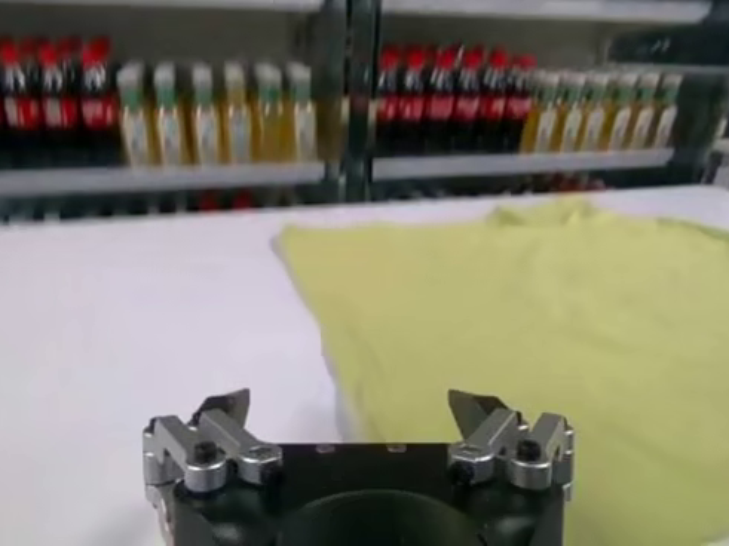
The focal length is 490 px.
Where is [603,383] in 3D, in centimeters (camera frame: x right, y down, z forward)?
(16.1, 7.5, 34.5)

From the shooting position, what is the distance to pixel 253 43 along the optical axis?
1.239 meters

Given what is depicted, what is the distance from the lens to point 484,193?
1483 millimetres

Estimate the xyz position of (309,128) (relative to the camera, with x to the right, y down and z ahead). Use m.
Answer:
(-0.124, -0.321, 1.086)

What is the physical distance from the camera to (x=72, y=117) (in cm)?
92.9

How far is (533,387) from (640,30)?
5.066 ft

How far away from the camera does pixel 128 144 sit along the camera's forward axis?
98.1 centimetres

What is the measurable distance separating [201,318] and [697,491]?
1.101 ft

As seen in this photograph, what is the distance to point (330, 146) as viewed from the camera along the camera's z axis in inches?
41.85

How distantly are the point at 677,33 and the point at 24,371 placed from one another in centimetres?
165.6

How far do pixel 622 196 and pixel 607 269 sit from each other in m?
0.305

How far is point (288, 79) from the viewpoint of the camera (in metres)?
1.063

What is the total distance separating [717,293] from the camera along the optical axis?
48.3cm

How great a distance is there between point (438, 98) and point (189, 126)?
1.870ft

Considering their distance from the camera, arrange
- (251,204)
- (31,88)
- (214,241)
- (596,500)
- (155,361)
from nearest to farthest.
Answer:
1. (596,500)
2. (155,361)
3. (214,241)
4. (31,88)
5. (251,204)

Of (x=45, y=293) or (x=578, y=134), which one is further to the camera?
(x=578, y=134)

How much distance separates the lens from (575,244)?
572 millimetres

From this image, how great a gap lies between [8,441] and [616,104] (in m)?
1.445

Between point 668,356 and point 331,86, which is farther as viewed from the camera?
point 331,86

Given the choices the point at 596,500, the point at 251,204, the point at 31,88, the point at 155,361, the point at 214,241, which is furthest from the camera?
the point at 251,204

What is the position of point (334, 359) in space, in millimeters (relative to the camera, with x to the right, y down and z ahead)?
(-22, 62, 347)

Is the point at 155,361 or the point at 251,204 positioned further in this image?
the point at 251,204

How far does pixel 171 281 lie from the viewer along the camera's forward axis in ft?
1.427
